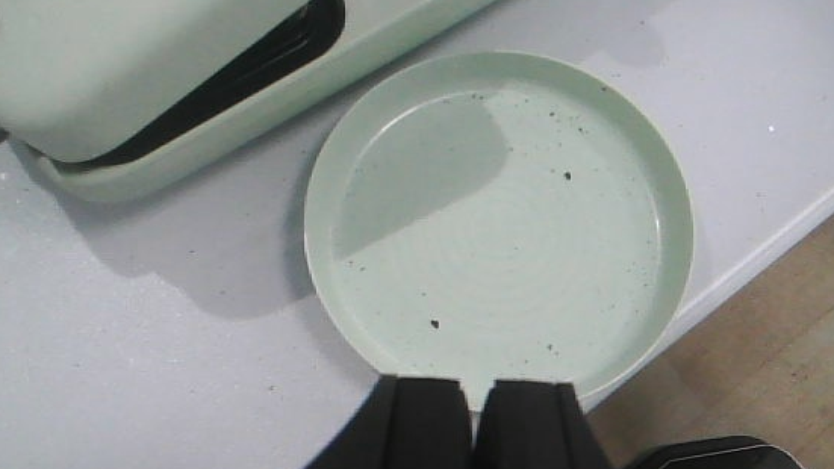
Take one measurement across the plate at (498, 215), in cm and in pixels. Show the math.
Actual size ≈ 18.3 cm
Edge pixels: (304, 231), (692, 231)
Apparent size = 692 − 304 = 388 px
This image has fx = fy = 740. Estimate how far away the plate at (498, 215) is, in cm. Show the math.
Depth = focal length × actual size / apparent size = 740 × 18.3 / 388 = 34.9 cm
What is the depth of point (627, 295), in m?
0.356
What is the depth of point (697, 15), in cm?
42.1
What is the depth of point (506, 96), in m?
0.389
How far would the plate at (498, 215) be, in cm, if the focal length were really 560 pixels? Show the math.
Depth = focal length × actual size / apparent size = 560 × 18.3 / 388 = 26.4 cm
